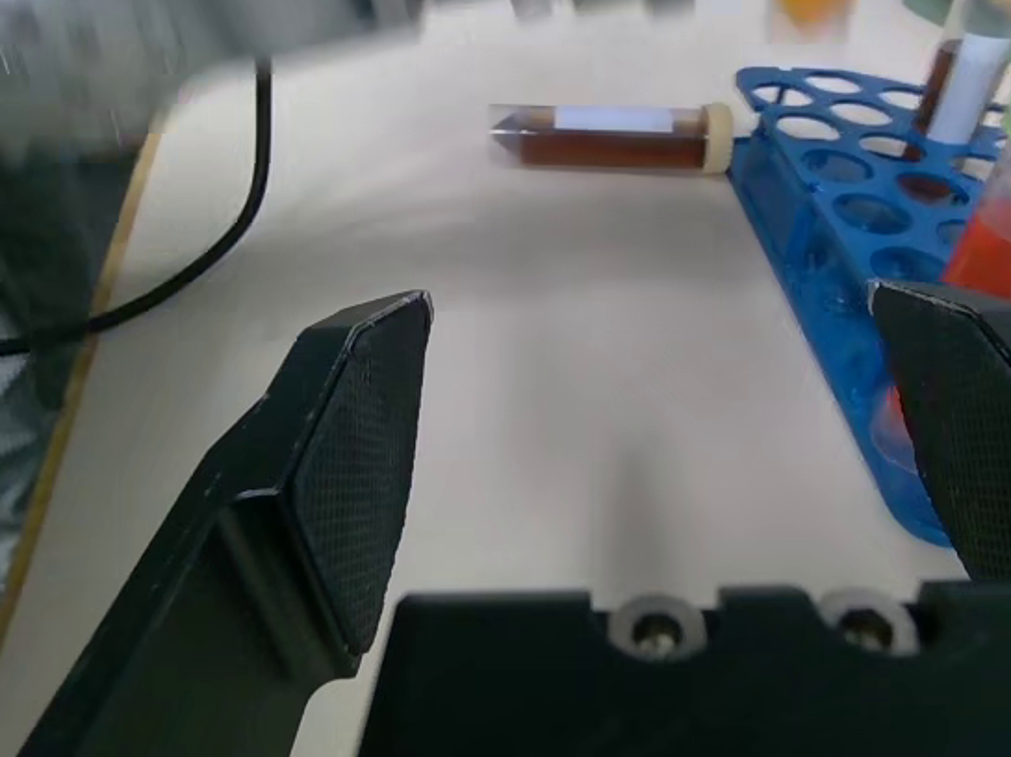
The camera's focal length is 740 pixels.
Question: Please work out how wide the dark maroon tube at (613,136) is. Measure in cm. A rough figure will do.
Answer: 3 cm

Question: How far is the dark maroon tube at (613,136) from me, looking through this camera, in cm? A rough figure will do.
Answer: 33 cm

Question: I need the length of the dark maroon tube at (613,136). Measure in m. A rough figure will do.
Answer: 0.11 m

